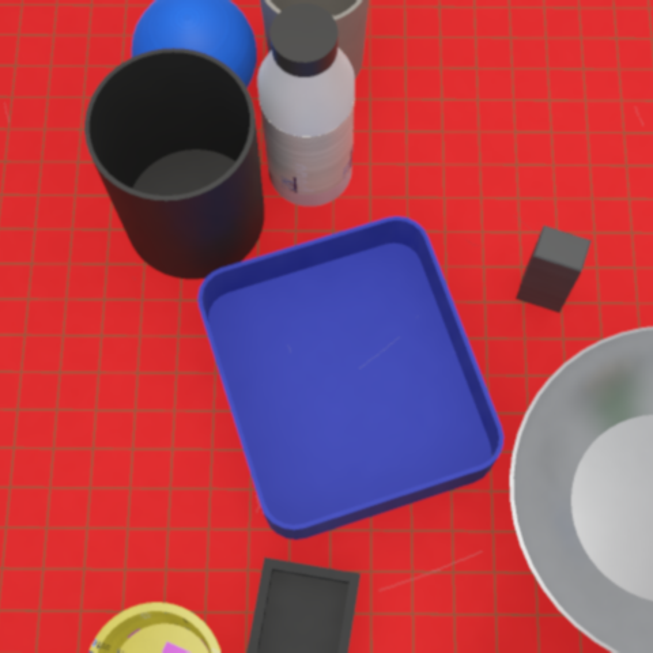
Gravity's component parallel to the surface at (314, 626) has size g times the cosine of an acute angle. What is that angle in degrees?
about 90 deg
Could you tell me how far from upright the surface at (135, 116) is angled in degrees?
about 1 deg
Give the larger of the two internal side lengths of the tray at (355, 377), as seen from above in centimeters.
about 13.3 cm
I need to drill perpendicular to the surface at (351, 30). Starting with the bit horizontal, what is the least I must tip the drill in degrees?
about 2 deg
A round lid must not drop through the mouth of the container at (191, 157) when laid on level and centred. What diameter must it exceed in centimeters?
about 7.4 cm
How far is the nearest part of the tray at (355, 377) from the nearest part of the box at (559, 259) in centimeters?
about 3.8 cm
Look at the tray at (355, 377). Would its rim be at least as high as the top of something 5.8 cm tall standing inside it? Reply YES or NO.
NO
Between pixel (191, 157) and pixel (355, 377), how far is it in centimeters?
about 15.2 cm
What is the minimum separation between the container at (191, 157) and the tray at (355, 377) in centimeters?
about 0.9 cm
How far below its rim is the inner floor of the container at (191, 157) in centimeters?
about 9.6 cm
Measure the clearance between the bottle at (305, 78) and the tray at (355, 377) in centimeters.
about 3.1 cm
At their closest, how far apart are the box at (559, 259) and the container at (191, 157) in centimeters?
about 13.8 cm
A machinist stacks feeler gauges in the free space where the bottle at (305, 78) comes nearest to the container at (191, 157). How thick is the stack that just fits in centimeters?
about 0.6 cm
